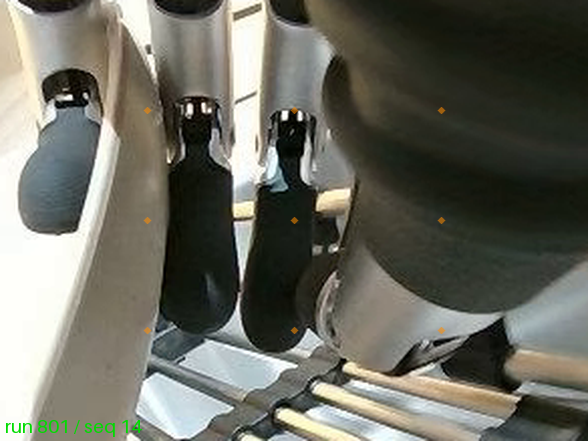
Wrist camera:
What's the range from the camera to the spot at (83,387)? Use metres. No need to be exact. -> ~0.09m
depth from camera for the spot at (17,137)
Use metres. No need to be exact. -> ~0.21m
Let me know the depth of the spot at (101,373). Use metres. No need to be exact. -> ~0.09m
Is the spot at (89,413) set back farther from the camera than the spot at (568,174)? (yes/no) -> yes
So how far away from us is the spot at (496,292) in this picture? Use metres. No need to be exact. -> ~0.08m
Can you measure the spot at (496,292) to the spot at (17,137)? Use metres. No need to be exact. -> ~0.17m
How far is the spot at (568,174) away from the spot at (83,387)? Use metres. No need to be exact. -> ~0.07m
